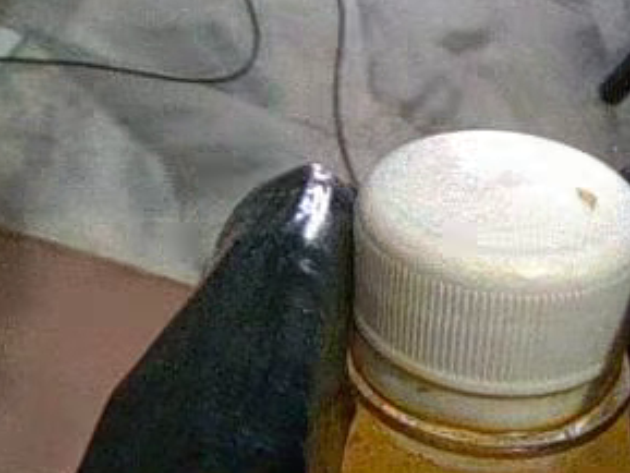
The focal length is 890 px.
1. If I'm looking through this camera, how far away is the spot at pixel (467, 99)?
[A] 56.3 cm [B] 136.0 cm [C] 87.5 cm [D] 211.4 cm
B
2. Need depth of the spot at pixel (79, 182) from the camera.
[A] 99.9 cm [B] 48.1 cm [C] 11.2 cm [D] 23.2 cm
A
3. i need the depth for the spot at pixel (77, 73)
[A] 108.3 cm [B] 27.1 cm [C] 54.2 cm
A
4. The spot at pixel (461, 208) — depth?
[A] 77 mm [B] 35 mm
A
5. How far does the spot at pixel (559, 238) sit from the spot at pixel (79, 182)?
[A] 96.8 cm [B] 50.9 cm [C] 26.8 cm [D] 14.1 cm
A
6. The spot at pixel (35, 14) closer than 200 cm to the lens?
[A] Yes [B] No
A
